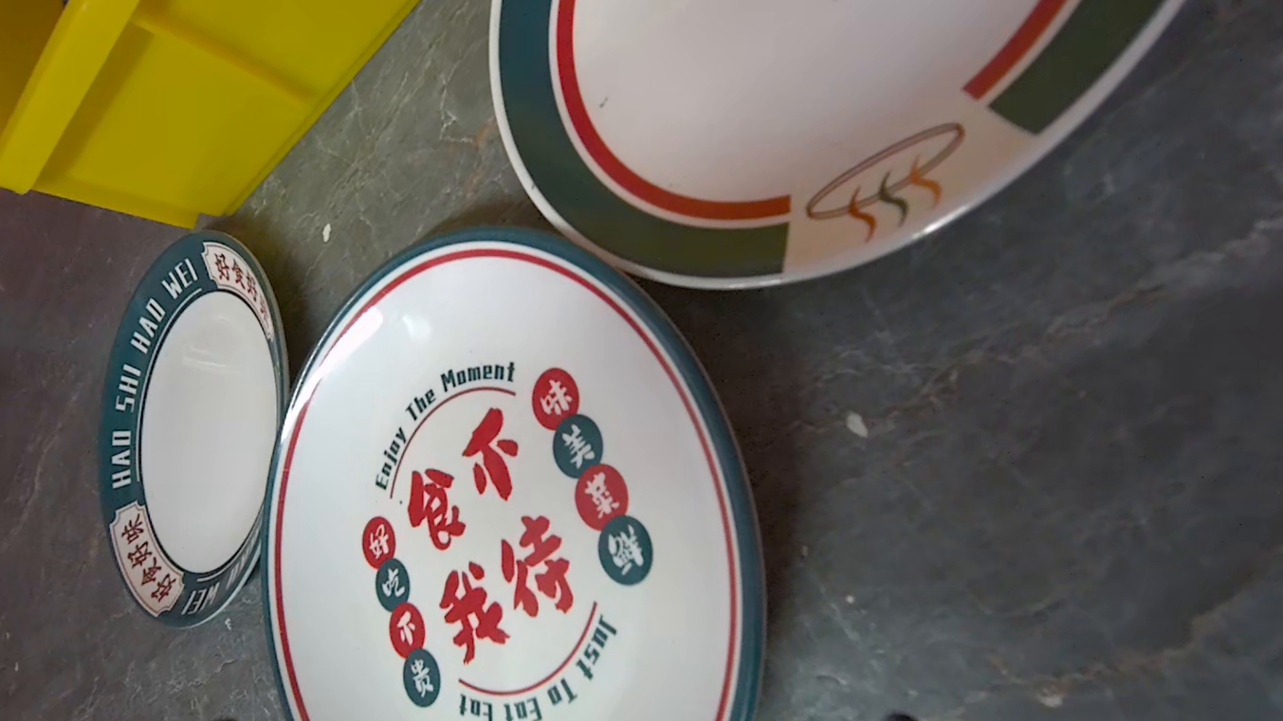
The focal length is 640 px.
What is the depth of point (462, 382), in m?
0.219
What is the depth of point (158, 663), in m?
0.343
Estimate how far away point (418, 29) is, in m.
0.262
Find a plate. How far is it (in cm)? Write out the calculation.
Position in the image: (804, 36)
Edges: (491, 65), (1133, 65)
Span in the image = 1133 - 491 = 642 px
True span ~ 16.2 cm
Depth = focal length * true span / span in the image = 640 * 16.2 / 642 = 16.1 cm
